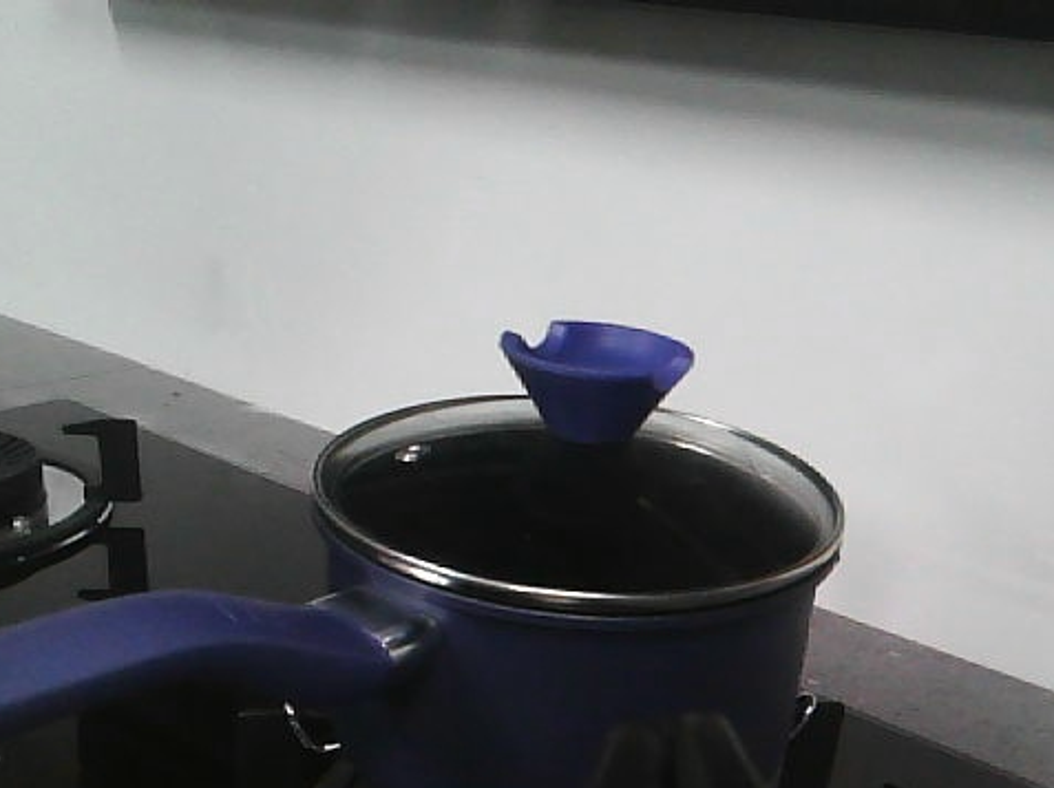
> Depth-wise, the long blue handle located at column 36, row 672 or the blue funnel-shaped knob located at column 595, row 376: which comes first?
The long blue handle
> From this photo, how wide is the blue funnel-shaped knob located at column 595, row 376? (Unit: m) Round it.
~0.05 metres
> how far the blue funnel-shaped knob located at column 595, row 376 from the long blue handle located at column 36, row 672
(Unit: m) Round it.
~0.16 metres
